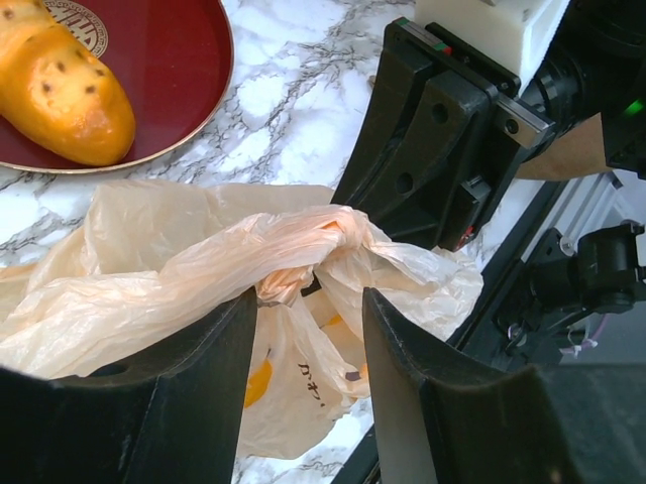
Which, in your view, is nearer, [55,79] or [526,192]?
[55,79]

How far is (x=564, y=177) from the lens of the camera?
18.35 inches

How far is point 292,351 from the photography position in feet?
0.652

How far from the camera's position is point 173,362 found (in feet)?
0.261

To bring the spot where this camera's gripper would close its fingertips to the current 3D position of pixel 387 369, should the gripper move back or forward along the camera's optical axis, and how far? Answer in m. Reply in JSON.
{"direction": "back", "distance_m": 0.056}

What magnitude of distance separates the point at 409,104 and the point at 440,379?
4.93 inches

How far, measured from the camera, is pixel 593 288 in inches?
16.86

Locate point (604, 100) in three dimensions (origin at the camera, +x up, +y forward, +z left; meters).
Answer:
(0.076, 0.204, -0.145)

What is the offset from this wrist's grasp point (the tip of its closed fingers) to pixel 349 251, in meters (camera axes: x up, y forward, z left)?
(0.017, 0.031, -0.017)

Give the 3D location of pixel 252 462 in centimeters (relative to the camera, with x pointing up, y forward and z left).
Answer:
(-18.5, 33.7, 6.3)

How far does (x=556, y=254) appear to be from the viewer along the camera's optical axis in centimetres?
56.2

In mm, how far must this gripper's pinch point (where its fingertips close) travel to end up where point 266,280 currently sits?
20

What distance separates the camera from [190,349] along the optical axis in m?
0.087

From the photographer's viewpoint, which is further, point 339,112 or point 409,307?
point 339,112

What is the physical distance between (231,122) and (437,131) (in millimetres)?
308

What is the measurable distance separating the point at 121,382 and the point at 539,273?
546 millimetres

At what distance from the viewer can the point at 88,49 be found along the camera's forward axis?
1.095ft

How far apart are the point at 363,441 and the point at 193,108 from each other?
0.369m

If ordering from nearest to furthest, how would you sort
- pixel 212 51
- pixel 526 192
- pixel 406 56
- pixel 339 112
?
1. pixel 406 56
2. pixel 212 51
3. pixel 339 112
4. pixel 526 192

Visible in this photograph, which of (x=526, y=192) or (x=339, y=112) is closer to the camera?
(x=339, y=112)

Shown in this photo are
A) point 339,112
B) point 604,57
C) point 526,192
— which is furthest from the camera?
point 526,192

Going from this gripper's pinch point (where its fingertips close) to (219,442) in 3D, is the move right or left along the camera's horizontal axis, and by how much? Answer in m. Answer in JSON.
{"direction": "left", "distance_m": 0.020}

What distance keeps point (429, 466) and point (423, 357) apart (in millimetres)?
23

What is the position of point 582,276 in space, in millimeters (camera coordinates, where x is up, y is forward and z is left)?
(-34, 440, -289)

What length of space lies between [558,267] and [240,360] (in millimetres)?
488

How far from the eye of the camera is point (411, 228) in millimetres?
200

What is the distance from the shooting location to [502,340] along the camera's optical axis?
488mm
